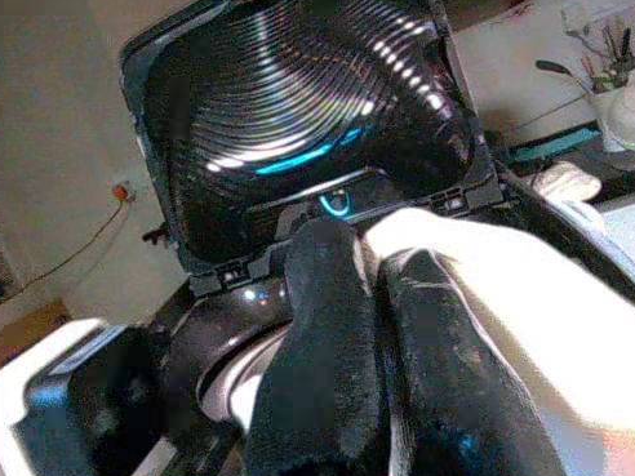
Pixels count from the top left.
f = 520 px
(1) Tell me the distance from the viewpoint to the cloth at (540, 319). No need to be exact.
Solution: About 9 centimeters.
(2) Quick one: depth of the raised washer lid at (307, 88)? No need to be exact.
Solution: The raised washer lid at (307, 88) sits about 72 centimeters away.
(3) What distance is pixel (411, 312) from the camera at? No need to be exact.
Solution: About 7 centimeters.
